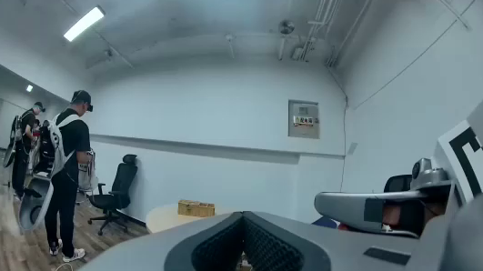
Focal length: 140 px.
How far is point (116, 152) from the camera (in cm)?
204.3
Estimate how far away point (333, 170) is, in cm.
165.0
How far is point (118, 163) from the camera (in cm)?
200.6
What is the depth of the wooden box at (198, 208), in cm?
111.6
